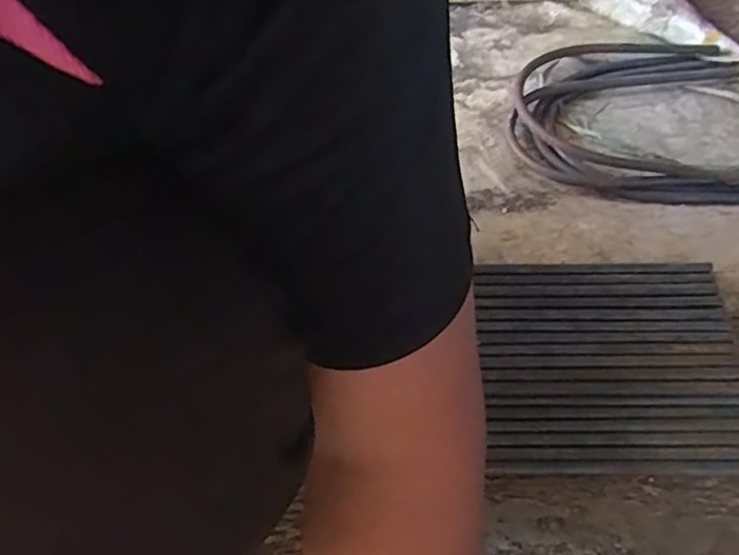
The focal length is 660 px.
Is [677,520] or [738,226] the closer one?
[677,520]

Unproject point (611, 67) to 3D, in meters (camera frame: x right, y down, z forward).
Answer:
(0.289, -0.247, 0.785)

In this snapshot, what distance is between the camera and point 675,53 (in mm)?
789

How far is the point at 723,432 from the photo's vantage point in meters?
0.526

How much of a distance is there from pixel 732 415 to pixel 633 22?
554 mm

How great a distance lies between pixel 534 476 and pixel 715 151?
43.4 cm

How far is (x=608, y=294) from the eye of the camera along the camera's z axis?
59.7 centimetres

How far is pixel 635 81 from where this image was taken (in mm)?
779

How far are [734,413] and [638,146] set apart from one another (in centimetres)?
31.1

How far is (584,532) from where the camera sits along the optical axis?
0.495 metres

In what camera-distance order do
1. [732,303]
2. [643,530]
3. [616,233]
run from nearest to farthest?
[643,530], [732,303], [616,233]

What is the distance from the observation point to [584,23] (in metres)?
0.850

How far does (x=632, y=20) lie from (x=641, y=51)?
0.085 meters

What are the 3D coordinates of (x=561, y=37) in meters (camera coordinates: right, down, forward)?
(0.248, -0.304, 0.847)

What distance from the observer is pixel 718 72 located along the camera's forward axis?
2.526ft

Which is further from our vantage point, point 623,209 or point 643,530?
point 623,209

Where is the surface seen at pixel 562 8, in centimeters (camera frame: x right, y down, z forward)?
(25.8, -35.2, 87.9)

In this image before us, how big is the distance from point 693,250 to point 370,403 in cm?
50.8

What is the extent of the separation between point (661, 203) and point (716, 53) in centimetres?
25.1

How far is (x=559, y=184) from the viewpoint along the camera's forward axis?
69.3 cm

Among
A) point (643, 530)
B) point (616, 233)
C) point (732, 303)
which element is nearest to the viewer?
point (643, 530)

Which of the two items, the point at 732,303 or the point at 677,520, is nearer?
the point at 677,520

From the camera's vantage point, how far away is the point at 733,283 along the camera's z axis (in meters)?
0.610
